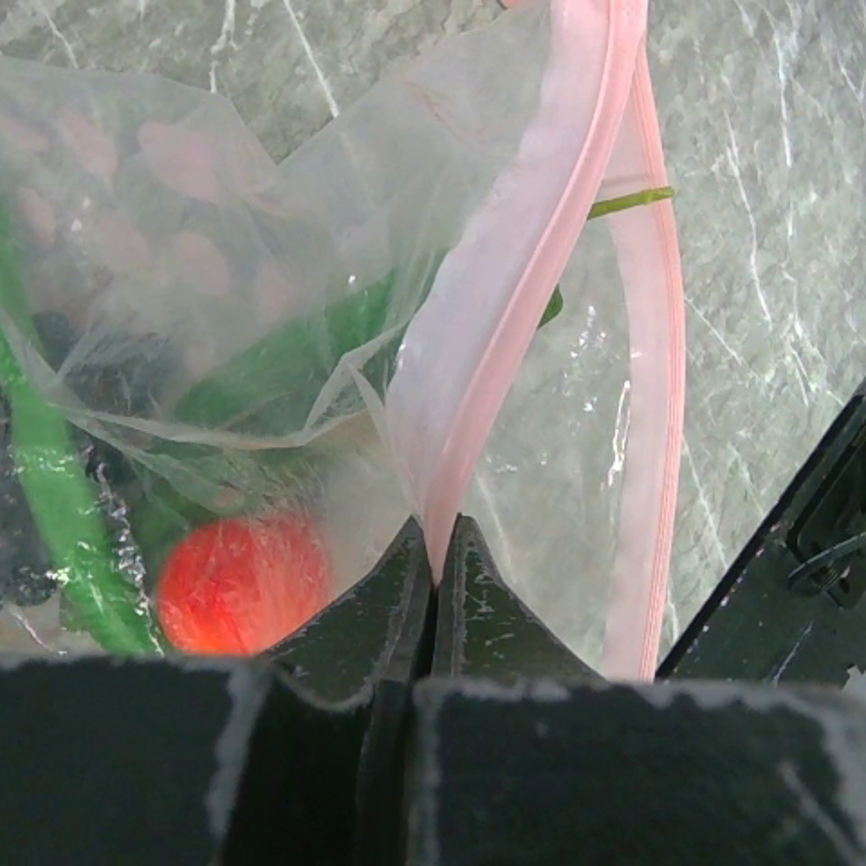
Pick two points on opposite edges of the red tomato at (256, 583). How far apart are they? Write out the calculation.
Actual span ≈ 5.8 cm
Edge pixels: (157, 598), (329, 573)
Span in pixels = √((329 - 157)² + (598 - 573)²) = 174 px
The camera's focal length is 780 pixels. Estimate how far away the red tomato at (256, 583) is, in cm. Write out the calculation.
Depth = focal length · actual span / span in pixels = 780 · 5.8 / 174 = 26.0 cm
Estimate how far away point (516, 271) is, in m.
0.140
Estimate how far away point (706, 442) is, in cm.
45.6
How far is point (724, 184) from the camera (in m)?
0.463
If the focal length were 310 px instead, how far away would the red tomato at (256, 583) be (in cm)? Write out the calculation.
Depth = focal length · actual span / span in pixels = 310 · 5.8 / 174 = 10.3 cm
